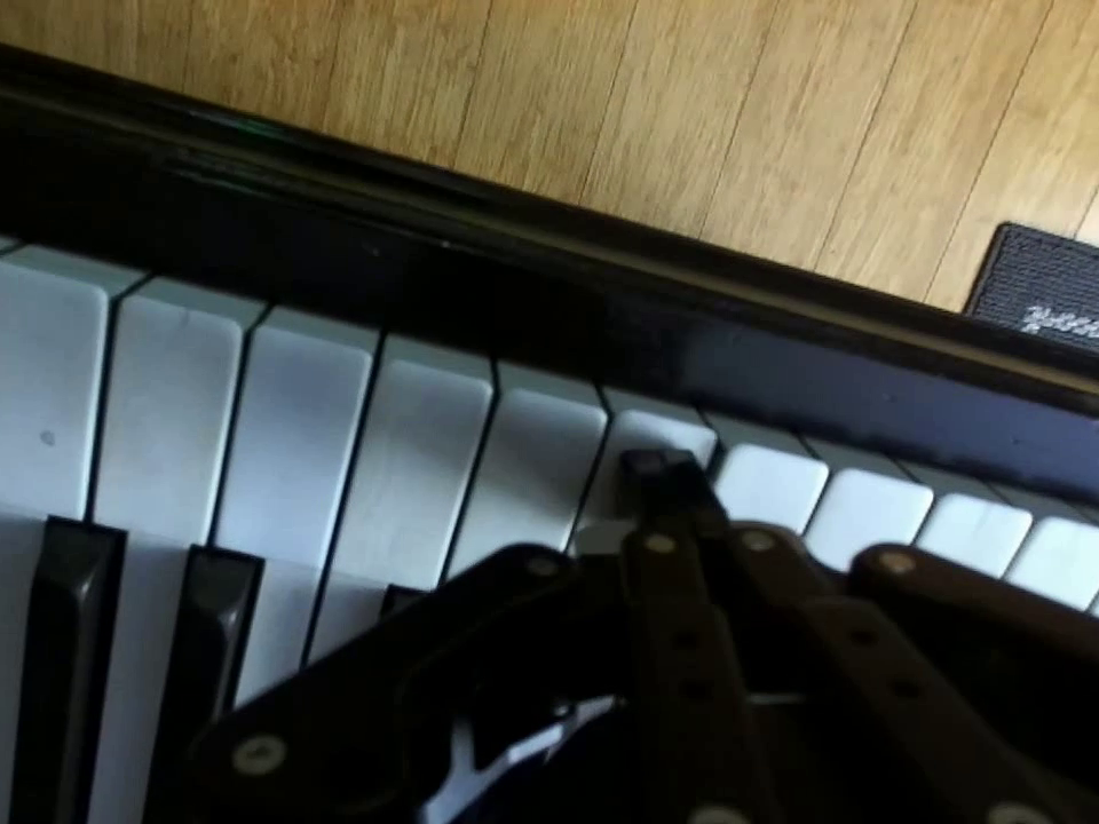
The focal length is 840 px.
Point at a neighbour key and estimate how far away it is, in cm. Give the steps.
Location: (769, 485)
Edges: (716, 464), (821, 493)
Span in the image = √((821 - 716)² + (493 - 464)²) = 109 px
Actual span ≈ 2.2 cm
Depth = focal length × actual span / span in the image = 840 × 2.2 / 109 = 17.0 cm
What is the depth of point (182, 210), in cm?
15.8
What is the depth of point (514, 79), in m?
0.81
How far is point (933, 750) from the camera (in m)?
0.08
